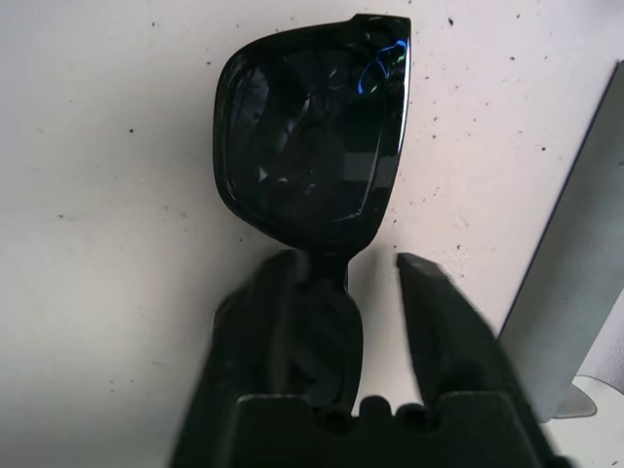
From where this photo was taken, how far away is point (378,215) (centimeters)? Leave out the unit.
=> 12.1
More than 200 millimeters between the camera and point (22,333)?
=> no
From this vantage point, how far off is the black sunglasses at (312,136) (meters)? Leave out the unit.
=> 0.112
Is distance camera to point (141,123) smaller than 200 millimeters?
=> yes
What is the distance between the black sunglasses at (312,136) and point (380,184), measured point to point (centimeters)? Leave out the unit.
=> 2.6
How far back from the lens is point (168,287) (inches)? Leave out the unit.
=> 5.1
